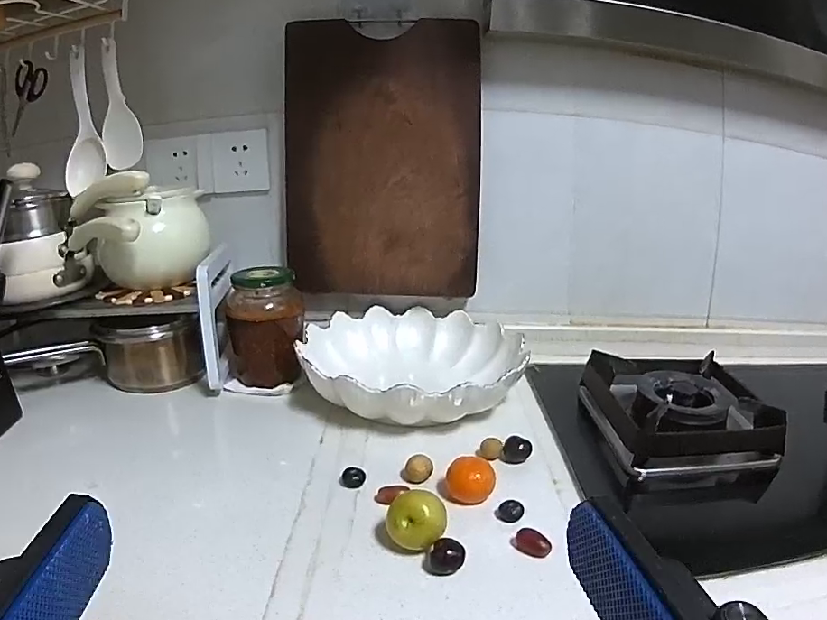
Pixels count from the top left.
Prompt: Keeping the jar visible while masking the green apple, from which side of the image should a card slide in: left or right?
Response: Right.

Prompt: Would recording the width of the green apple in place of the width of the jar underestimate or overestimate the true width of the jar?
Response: Underestimate.

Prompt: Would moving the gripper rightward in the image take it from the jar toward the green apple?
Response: Yes.

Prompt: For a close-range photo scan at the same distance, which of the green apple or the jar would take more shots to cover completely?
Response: The jar.

